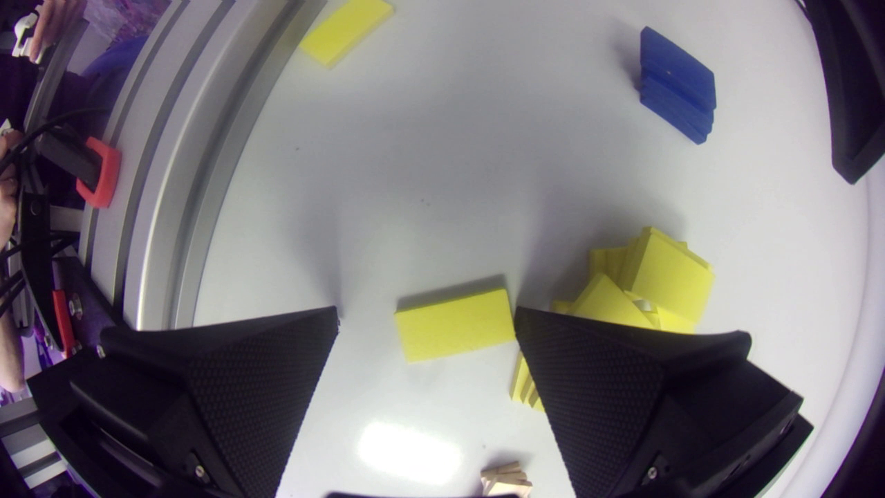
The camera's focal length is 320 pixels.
From end to end, how long is the single brick at <455, 324>? (Unit: meters) Roughly is fine. Digits only.
0.04

depth from camera for the single brick at <455, 324>
(Unit: meters) Roughly is fine. Digits only.
0.11

